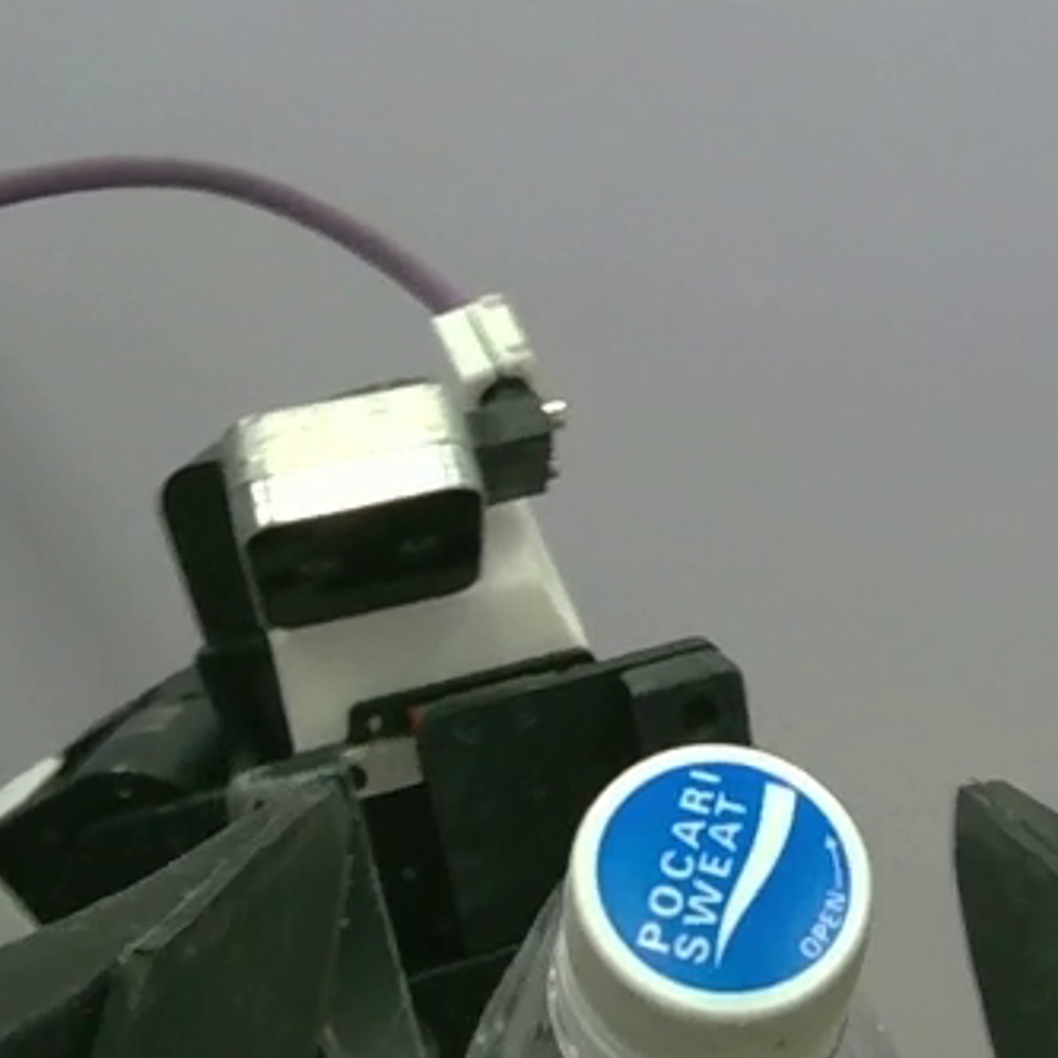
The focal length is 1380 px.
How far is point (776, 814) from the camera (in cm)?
13.7
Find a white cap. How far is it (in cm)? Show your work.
Position in the image: (719, 888)
Endpoints: (565, 912), (859, 961)
Apparent size = √((859 − 565)² + (961 − 912)²) = 298 px
True size ≈ 2.9 cm
Distance = focal length × true size ÷ apparent size = 1380 × 2.9 ÷ 298 = 13.4 cm
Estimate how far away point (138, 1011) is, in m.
0.083
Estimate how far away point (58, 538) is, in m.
0.664
